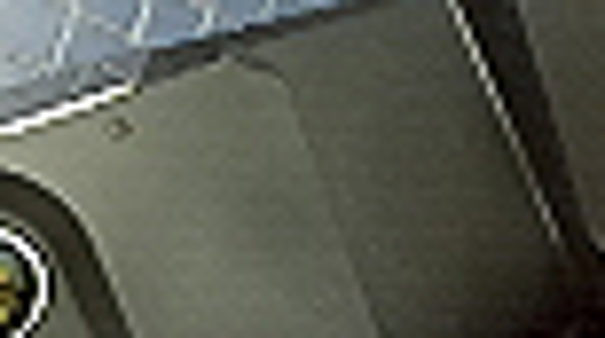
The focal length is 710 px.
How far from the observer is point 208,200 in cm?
36.2

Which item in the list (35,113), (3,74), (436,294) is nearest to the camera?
(35,113)

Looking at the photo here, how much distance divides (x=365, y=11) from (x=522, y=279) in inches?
8.62

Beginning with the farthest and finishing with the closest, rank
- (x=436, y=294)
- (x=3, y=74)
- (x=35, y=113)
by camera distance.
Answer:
(x=3, y=74) > (x=436, y=294) > (x=35, y=113)

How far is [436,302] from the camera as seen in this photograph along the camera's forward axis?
0.447 m

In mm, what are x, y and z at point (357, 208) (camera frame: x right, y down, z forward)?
(34, 24, 429)

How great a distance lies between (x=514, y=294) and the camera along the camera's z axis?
48.4cm

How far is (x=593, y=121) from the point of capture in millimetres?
510

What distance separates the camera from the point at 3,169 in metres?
0.319

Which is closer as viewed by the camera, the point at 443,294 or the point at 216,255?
the point at 216,255

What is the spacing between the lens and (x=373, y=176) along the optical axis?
1.443 ft

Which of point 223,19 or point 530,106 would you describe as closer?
point 530,106

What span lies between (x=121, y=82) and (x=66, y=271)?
9.6 cm

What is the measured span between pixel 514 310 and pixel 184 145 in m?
0.266

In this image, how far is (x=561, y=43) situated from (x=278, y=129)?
24.4cm

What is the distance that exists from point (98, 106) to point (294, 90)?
134 millimetres

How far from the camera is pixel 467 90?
0.497m

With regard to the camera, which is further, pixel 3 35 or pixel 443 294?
pixel 3 35

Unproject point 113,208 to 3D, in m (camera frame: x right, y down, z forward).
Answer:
(-0.086, 0.019, 0.339)

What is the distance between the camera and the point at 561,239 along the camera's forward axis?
511mm

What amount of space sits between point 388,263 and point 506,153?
5.41 inches

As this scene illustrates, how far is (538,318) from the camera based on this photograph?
496mm

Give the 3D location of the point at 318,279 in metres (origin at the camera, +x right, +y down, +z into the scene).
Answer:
(0.009, 0.060, 0.383)
